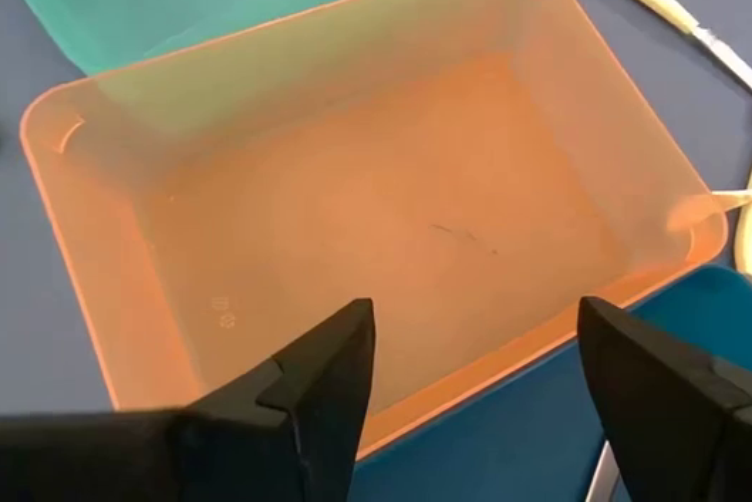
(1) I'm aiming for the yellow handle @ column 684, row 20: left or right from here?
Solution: right
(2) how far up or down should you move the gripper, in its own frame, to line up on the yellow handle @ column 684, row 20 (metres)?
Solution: up: 0.091 m
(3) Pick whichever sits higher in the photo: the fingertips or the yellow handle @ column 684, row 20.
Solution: the yellow handle @ column 684, row 20
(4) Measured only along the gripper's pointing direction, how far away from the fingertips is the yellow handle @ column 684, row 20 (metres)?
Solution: 0.254 m
